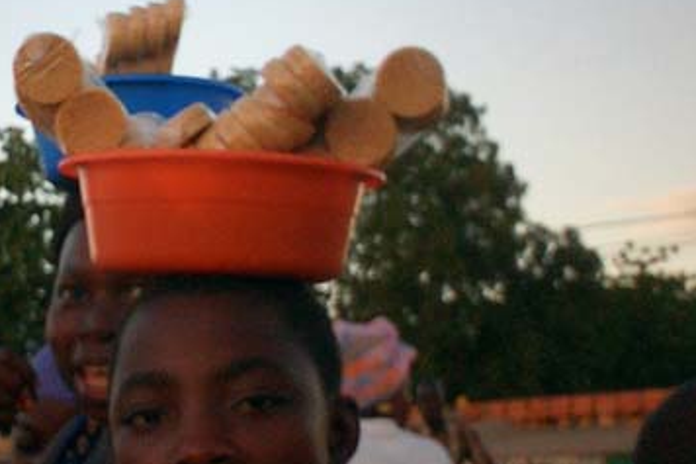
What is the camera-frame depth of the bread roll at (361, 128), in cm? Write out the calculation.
Edge pixels: (323, 132), (399, 132)
True span parallel to the image plane ≈ 9.6 cm
Span in pixels = 399 - 323 = 76 px
Focal length ≈ 1660 px
Depth = focal length × true span / span in pixels = 1660 × 9.6 / 76 = 209.7 cm
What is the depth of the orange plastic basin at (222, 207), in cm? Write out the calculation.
Edge pixels: (64, 167), (382, 181)
True span parallel to the image plane ≈ 39.4 cm
Span in pixels = √((382 - 64)² + (181 - 167)²) = 318 px
Depth = focal length × true span / span in pixels = 1660 × 39.4 / 318 = 205.7 cm
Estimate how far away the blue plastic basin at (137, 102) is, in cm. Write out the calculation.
Edge pixels: (44, 177), (233, 84)
True span parallel to the image plane ≈ 33.0 cm
Span in pixels = √((233 - 44)² + (177 - 84)²) = 211 px
Depth = focal length × true span / span in pixels = 1660 × 33.0 / 211 = 259.6 cm
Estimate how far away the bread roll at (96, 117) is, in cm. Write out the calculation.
Edge pixels: (53, 124), (130, 124)
True span parallel to the image plane ≈ 9.9 cm
Span in pixels = 130 - 53 = 77 px
Depth = focal length × true span / span in pixels = 1660 × 9.9 / 77 = 213.4 cm
